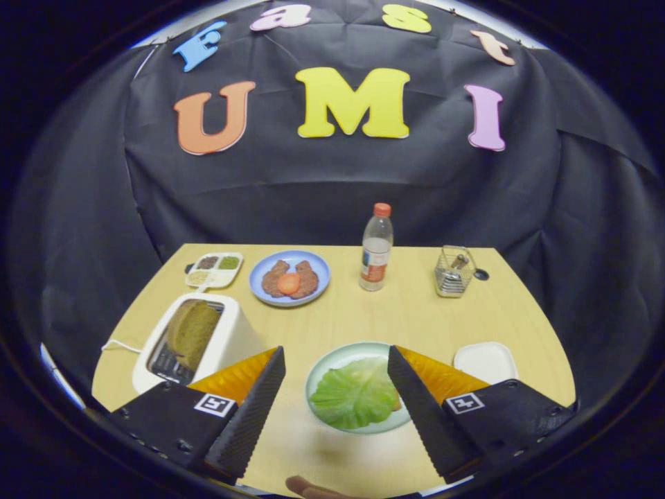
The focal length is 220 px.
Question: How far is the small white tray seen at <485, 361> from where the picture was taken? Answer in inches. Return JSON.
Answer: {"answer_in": 12.0}

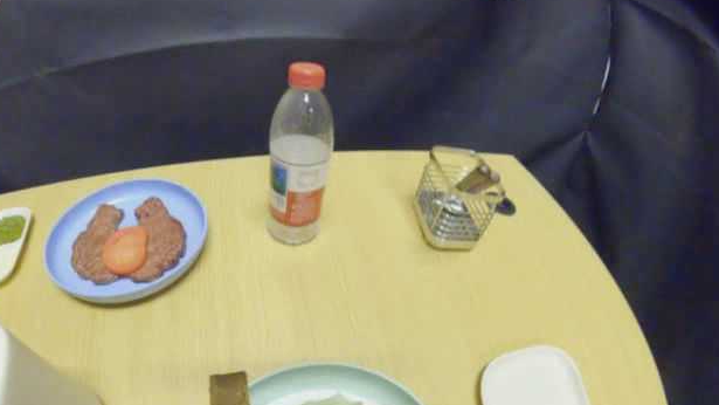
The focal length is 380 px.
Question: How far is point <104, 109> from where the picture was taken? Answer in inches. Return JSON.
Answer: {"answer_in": 20.9}

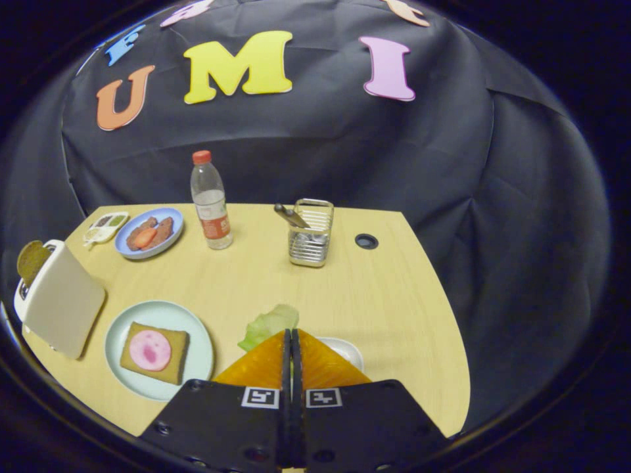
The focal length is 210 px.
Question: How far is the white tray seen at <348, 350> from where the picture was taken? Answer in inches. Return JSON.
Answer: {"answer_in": 10.1}

